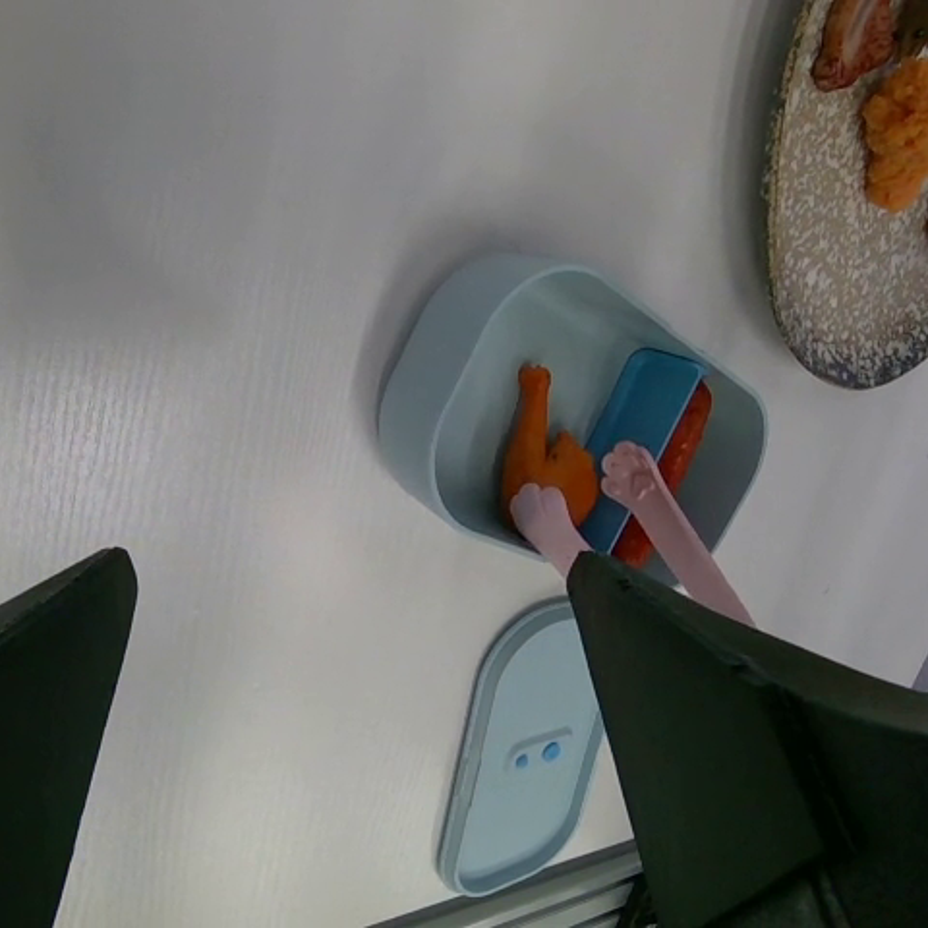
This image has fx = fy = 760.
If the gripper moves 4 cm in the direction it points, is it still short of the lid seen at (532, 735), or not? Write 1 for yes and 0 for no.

1

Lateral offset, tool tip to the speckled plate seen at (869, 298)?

Right by 27 cm.

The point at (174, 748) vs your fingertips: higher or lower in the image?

Lower.

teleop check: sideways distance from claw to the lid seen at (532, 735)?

Right by 9 cm.

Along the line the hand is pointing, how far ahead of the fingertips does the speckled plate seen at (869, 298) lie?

25 cm.

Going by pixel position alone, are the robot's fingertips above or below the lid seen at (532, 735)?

Above.

